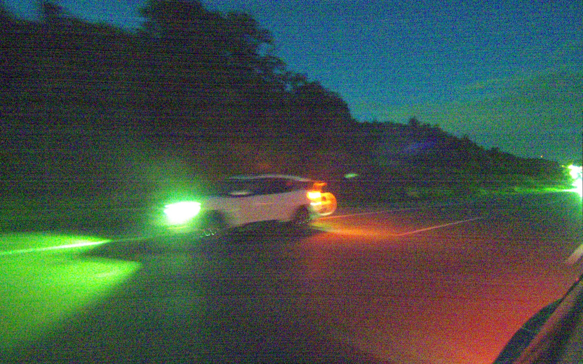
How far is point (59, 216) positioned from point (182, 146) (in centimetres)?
1000

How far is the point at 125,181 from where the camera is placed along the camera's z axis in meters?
13.7

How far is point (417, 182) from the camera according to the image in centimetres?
3132

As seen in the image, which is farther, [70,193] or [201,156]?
[201,156]

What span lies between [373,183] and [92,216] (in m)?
21.2

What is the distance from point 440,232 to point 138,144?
15.3 meters

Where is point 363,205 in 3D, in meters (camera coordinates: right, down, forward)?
(4.48, 1.54, 17.76)

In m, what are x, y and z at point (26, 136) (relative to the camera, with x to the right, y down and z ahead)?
(-11.82, -1.83, 13.66)

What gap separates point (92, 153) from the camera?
564 inches

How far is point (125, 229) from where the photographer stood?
898 cm

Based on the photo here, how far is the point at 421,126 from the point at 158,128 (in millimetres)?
57789

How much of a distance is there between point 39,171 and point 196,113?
694 inches

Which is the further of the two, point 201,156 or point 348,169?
point 348,169

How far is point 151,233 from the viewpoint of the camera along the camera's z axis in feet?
27.1

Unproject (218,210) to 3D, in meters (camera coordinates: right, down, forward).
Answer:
(-1.56, 0.71, 6.85)

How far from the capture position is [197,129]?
85.5 ft

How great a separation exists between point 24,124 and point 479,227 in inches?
819

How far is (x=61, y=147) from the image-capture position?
555 inches

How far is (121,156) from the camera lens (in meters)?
15.0

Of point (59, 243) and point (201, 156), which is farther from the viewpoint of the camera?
point (201, 156)

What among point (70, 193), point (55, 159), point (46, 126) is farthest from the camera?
point (46, 126)

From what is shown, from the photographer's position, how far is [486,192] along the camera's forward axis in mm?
33757

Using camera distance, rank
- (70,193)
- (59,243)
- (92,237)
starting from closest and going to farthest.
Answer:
1. (59,243)
2. (92,237)
3. (70,193)
